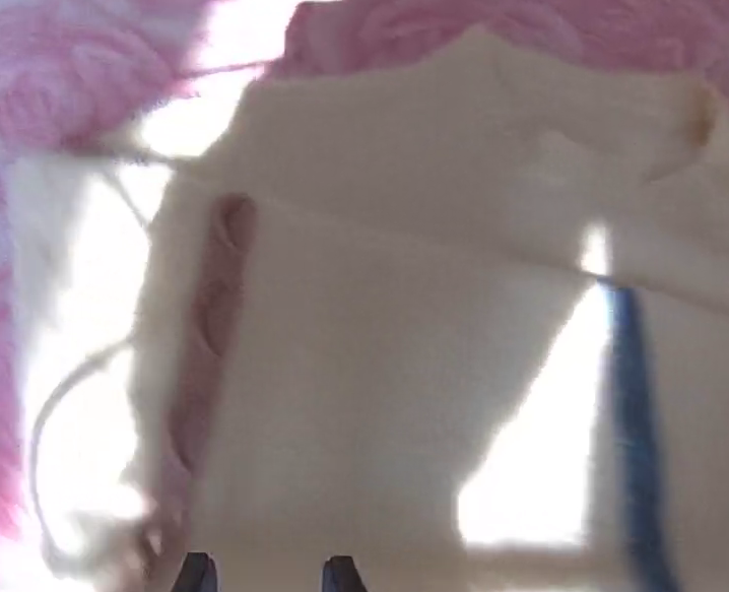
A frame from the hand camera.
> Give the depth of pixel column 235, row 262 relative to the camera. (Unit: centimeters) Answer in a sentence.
Pixel column 235, row 262 appears at a camera distance of 24.7 centimeters.
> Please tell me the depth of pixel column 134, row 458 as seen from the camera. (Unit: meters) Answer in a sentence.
The z-distance from the camera to pixel column 134, row 458 is 0.202 meters.
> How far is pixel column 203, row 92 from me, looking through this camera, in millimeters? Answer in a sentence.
From where the picture was taken, pixel column 203, row 92 is about 295 millimeters away.
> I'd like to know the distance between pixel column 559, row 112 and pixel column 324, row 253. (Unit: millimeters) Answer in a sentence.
The vector from pixel column 559, row 112 to pixel column 324, row 253 has a length of 141 millimeters.
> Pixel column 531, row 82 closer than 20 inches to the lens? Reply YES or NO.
YES.
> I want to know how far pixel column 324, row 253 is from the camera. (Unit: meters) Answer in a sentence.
In camera coordinates, pixel column 324, row 253 has a depth of 0.256 meters.
